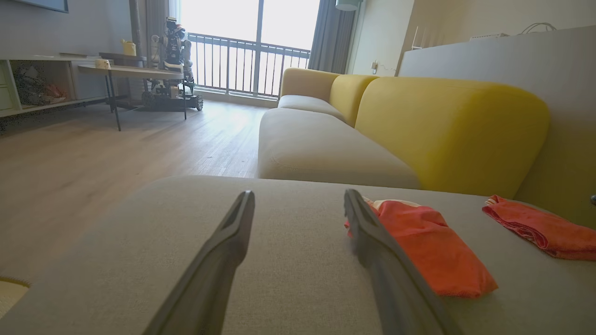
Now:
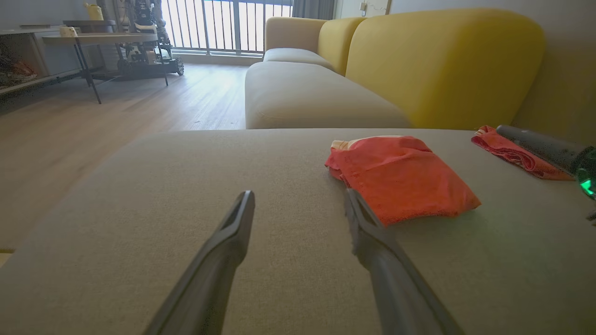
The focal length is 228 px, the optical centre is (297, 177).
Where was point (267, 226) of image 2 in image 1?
[283, 297]
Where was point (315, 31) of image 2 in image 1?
[328, 83]
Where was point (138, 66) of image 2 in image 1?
[160, 99]
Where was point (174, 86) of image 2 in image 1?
[192, 121]
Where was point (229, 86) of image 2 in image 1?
[243, 125]
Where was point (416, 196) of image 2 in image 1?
[435, 277]
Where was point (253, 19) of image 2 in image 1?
[272, 67]
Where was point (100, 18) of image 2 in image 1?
[133, 54]
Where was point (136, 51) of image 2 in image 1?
[161, 85]
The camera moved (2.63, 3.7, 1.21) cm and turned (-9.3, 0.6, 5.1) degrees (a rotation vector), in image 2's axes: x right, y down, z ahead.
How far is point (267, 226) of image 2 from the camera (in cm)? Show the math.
Same point in image 1: (283, 297)
Lens distortion: small
Corrected for the turn = (283, 297) rotated by (9.3, -0.6, -5.1) degrees = (290, 254)
Shift in y = 254 - 226 = 28 px
Pixels from centre = 254 - 177 = 77 px
Depth = (focal length * move down - pixels from centre * move ahead) / shift = (228 * 3.7 - 77 * 1.21) / 28 = (843.6 - 93.17) / 28 = 750.43 / 28 = 26.8 cm
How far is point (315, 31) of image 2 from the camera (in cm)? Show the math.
Same point in image 1: (328, 83)
Lens distortion: small
Corrected for the turn = (328, 83) rotated by (9.3, -0.6, -5.1) degrees = (317, 34)
Shift in y = 34 - 31 = 3 px, too small to triangulate
Estimated depth ≈ 262.2 cm
